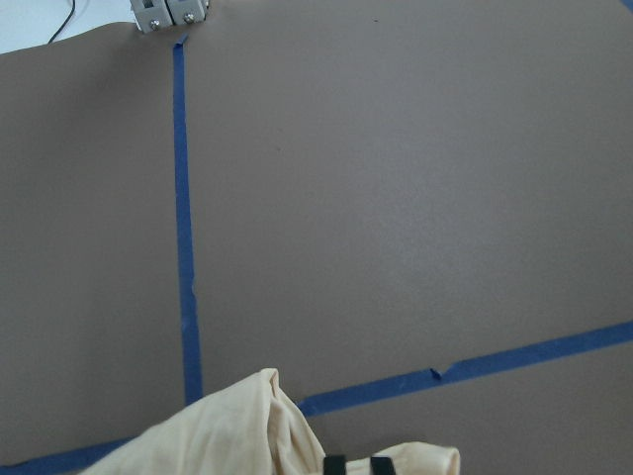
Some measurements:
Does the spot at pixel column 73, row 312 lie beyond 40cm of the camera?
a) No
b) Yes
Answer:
a
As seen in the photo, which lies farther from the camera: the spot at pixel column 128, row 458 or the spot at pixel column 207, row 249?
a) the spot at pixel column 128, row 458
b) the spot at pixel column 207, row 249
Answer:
b
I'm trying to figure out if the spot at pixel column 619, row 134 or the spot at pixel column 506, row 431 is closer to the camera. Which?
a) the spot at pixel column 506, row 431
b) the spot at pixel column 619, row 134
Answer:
a
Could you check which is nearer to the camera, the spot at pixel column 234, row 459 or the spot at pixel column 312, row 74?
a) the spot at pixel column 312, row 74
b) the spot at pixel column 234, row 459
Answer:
b
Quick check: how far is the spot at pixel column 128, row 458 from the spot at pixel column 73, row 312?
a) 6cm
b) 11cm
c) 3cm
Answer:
b
